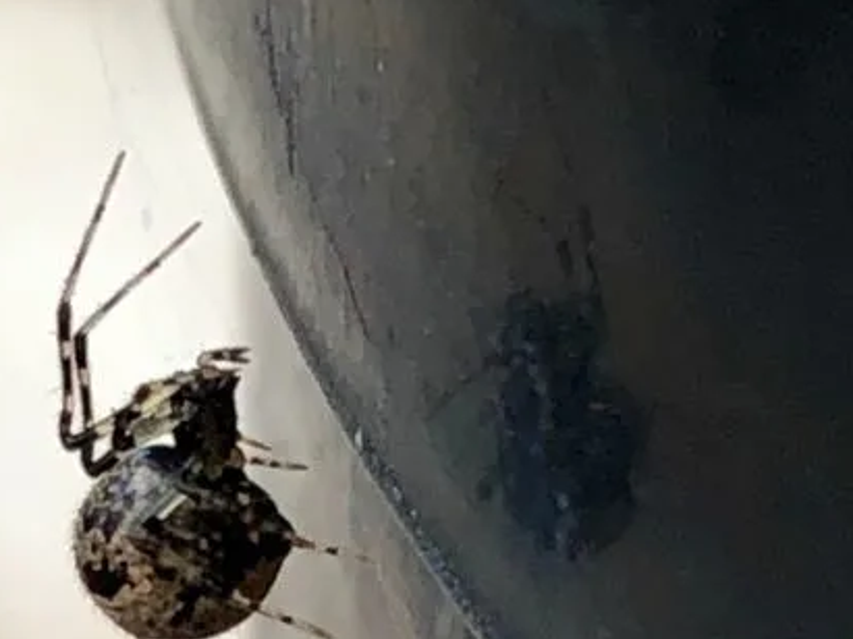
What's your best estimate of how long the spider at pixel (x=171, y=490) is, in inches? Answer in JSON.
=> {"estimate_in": 0.4}
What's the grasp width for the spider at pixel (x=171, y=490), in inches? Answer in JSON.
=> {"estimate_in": 0.2}
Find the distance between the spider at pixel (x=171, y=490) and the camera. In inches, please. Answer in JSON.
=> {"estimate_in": 2.9}
